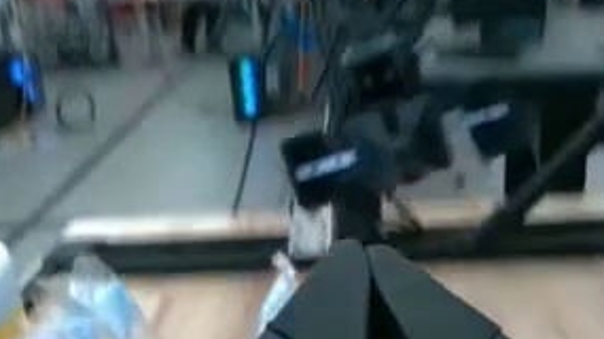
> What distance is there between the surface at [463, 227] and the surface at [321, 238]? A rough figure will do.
Roughly 16 cm.
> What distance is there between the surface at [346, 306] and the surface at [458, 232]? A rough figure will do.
Roughly 68 cm.
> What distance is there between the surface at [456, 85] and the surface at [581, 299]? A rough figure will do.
Roughly 60 cm.
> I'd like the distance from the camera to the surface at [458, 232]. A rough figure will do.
Maybe 75 cm.
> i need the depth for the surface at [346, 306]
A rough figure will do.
Looks like 8 cm.
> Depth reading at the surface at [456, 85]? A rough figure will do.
The surface at [456, 85] sits about 116 cm away.
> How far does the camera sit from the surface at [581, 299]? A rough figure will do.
62 cm, roughly.
